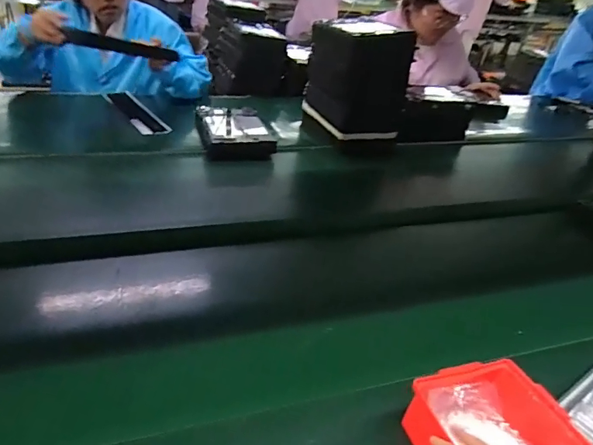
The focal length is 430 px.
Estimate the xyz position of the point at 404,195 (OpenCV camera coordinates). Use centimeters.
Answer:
(28.7, -7.2, 120.3)

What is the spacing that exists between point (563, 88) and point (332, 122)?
0.920 meters

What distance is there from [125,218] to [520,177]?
1.207 m

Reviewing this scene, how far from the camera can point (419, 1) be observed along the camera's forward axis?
1252 mm

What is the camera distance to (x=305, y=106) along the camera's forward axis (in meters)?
1.121

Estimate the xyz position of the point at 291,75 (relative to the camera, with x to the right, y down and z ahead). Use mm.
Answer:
(-19, -452, 1340)

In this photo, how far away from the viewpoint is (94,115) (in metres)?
1.147

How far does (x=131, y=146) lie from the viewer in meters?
1.190

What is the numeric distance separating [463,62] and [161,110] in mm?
939

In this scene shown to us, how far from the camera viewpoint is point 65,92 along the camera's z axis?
1.077 meters

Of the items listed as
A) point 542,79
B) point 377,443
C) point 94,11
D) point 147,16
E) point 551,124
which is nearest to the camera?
point 377,443

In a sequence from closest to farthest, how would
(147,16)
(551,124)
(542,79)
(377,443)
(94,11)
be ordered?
(377,443), (94,11), (147,16), (551,124), (542,79)

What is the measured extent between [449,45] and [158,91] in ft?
2.837

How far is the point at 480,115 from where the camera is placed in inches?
54.75

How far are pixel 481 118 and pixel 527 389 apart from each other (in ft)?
3.632

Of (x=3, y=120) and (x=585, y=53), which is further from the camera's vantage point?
(x=585, y=53)

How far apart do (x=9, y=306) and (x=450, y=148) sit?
3.382 feet

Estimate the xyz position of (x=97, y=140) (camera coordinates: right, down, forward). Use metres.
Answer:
(-0.558, -0.229, 1.171)

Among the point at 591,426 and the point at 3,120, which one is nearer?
the point at 591,426

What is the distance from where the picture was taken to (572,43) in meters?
1.443

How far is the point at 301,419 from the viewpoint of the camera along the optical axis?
455 millimetres

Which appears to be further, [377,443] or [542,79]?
[542,79]

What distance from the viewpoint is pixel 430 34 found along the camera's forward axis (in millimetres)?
1309
